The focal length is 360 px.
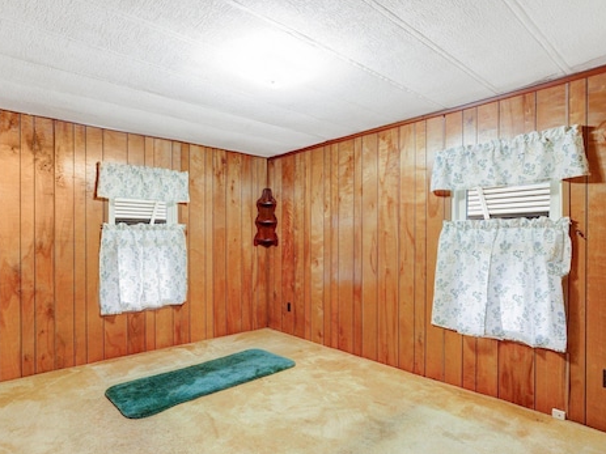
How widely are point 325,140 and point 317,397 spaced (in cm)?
262

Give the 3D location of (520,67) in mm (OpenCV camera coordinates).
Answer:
(1333, -980, 2425)

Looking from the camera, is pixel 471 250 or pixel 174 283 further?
pixel 174 283

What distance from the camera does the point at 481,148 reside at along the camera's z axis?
2889 mm

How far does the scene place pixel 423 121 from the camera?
3.28m

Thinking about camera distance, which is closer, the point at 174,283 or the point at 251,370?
the point at 251,370

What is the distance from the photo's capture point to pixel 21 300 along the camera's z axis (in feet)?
9.62

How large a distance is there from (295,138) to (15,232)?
2755 mm

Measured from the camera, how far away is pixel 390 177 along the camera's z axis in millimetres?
3515

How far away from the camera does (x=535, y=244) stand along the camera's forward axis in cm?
261

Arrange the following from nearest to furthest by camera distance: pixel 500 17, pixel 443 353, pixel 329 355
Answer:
pixel 500 17
pixel 443 353
pixel 329 355

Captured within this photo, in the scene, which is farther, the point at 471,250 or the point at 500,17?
the point at 471,250

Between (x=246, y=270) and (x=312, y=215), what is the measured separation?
3.70ft

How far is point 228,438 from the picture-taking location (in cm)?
213

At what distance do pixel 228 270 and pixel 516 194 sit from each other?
306 centimetres

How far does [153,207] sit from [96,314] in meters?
1.22

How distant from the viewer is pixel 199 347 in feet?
12.8

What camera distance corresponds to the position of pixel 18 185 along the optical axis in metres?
2.96

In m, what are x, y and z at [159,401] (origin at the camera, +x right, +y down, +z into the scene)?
(-1.07, 1.30, 2.57)

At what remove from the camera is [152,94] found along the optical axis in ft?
8.81

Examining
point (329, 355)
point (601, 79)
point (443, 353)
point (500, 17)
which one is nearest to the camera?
point (500, 17)

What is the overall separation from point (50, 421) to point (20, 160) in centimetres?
215

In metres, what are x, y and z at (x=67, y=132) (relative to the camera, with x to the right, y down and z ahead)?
(-2.17, -0.86, 3.23)
